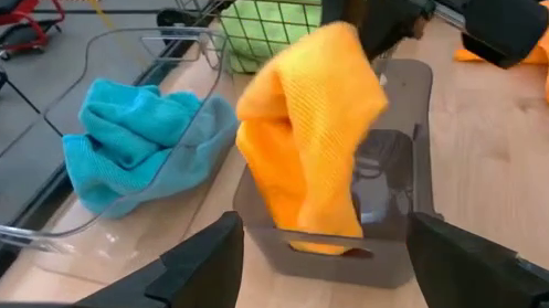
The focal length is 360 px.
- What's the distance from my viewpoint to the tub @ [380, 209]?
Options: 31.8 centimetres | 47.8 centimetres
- 31.8 centimetres
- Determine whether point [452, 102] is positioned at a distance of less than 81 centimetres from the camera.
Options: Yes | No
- Yes
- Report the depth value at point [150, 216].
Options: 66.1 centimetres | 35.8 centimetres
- 35.8 centimetres
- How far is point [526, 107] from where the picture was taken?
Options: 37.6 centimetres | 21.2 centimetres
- 37.6 centimetres
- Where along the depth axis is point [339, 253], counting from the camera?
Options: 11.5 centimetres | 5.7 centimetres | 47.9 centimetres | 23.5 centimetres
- 23.5 centimetres
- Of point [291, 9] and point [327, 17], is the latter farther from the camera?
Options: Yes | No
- No
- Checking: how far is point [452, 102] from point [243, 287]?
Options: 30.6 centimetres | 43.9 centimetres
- 30.6 centimetres
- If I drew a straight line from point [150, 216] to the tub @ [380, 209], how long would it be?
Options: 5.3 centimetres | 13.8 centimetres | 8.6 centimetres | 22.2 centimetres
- 22.2 centimetres
